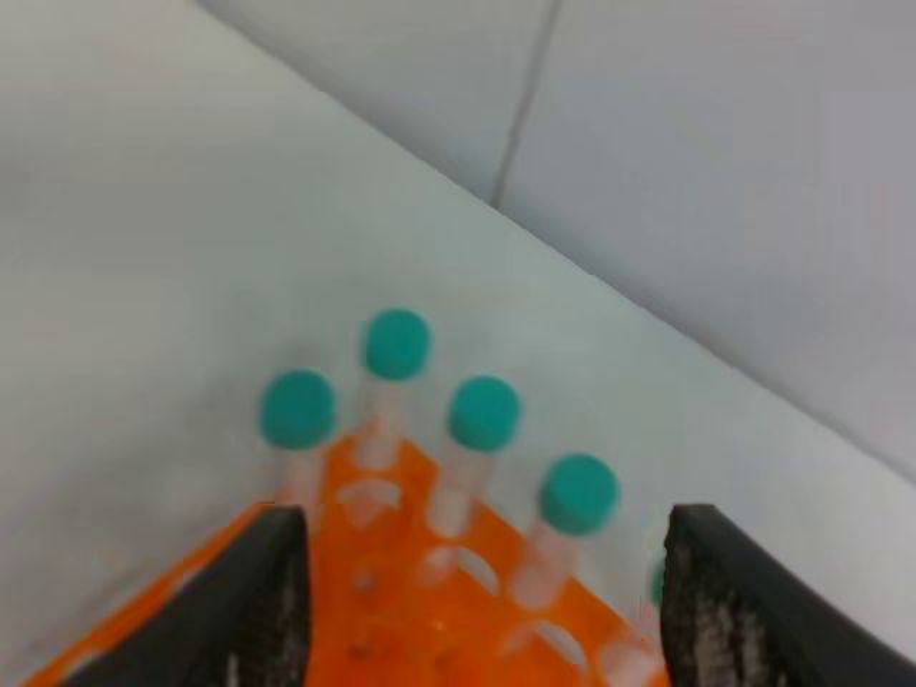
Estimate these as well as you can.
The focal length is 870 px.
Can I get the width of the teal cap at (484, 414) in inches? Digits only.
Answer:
0.7
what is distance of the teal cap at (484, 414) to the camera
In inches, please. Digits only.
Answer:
9.4
